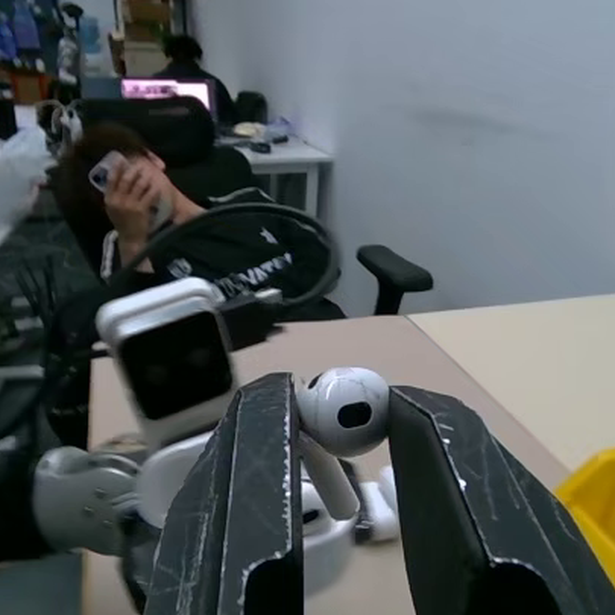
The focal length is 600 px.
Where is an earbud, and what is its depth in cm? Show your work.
Pixel: (342, 403)
Endpoints: (343, 368), (343, 457)
Apparent size = 457 - 368 = 89 px
Real size ≈ 1.5 cm
Distance from the camera = focal length * real size / apparent size = 600 * 1.5 / 89 = 10.1 cm
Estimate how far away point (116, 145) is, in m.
1.02
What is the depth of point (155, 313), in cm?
22.7
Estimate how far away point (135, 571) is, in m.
0.28
